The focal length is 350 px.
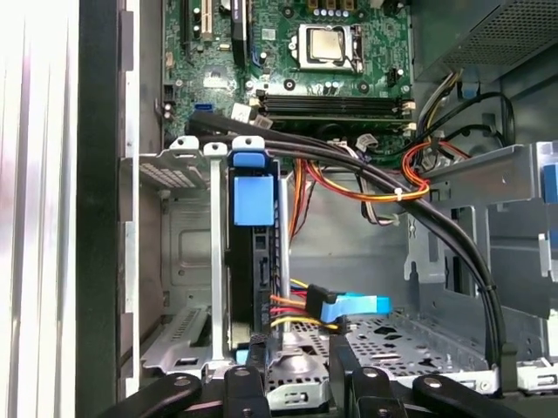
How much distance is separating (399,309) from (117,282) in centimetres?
28.2

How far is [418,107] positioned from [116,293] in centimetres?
33.2

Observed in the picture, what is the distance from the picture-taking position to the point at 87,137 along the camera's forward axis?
16.2cm

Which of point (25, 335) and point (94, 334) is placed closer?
point (94, 334)

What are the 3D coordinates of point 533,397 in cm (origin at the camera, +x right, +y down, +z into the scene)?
(13.6, 9.8, 18.2)

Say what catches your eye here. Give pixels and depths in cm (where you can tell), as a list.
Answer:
- flat blue data cable [357,306]
- disk [251,262]: 18.8 cm

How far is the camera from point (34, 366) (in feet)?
1.038

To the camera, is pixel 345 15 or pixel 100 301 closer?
pixel 100 301

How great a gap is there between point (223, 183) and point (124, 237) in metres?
0.058

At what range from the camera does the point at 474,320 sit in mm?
260

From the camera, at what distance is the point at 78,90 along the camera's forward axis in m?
0.163

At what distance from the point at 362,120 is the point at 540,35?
156 millimetres

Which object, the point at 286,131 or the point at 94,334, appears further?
the point at 286,131

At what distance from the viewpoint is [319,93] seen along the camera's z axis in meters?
0.338

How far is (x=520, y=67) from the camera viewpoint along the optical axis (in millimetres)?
344

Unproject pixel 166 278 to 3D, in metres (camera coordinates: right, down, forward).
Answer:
(-0.107, 0.061, 0.326)

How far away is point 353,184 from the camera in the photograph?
352 millimetres

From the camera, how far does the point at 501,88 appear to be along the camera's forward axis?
369 millimetres
